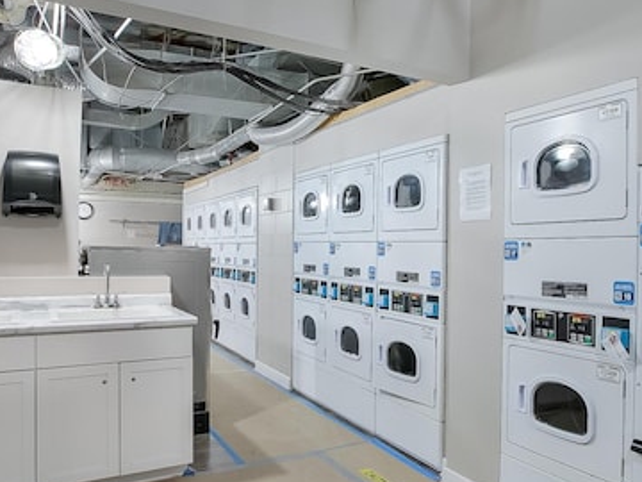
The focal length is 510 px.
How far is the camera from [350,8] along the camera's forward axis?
267 cm

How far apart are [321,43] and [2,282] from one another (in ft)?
8.31

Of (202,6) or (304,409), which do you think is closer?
(202,6)

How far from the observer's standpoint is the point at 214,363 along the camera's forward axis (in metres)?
6.26

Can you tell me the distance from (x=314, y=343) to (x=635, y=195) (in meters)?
3.12

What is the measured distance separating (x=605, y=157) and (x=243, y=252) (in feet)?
15.7

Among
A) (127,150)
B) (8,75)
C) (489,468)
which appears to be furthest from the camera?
(127,150)

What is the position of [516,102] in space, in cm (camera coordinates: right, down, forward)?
(103, -72, 269)

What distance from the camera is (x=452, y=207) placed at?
3114 millimetres

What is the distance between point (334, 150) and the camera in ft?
14.7

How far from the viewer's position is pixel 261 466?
331cm

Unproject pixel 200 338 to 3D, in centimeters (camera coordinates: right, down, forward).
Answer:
(-93, 76, 398)

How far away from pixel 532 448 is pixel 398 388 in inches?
45.0

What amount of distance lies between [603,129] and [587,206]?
1.12 ft

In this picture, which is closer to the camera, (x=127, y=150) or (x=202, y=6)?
(x=202, y=6)

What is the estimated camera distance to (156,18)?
91.7 inches

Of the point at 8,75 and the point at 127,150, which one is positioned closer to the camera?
the point at 8,75

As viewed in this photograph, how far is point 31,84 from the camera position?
13.0 ft

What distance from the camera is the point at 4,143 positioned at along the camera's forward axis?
3828mm

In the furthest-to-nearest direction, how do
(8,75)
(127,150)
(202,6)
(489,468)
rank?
1. (127,150)
2. (8,75)
3. (489,468)
4. (202,6)

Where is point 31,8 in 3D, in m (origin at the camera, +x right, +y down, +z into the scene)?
(-1.96, -1.58, 3.59)

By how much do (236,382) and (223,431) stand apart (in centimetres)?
142

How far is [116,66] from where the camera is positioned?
4.88 m
